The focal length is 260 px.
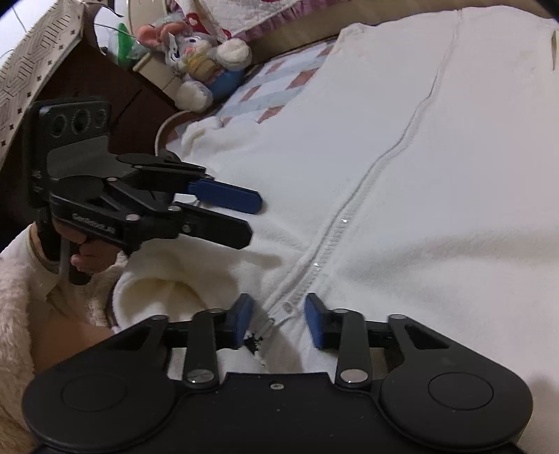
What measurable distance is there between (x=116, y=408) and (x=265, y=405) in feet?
0.11

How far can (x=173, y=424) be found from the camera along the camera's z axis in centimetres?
3.9

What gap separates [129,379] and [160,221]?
0.10 metres

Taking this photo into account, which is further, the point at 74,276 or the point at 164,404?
the point at 74,276

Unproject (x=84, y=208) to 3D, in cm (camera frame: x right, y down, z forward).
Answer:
(-10.9, -1.8, 11.0)

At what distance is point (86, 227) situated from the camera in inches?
4.49

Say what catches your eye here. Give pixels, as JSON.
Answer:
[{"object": "stuffed rabbit", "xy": [198, 66]}, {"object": "dark wooden headboard", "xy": [91, 80]}, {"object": "garment", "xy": [164, 293]}]

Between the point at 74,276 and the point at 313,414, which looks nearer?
the point at 313,414

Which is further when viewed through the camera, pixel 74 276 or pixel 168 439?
pixel 74 276

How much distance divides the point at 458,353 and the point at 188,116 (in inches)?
40.61

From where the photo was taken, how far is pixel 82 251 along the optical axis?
156 millimetres

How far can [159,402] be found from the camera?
0.144 ft

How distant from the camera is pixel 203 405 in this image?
4.6cm

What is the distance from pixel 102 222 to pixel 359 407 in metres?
0.14

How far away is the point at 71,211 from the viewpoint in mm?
109

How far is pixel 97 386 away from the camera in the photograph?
4.3cm

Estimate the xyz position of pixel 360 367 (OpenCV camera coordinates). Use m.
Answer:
(0.020, 0.033, 0.061)

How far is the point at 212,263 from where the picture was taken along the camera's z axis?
0.17 metres
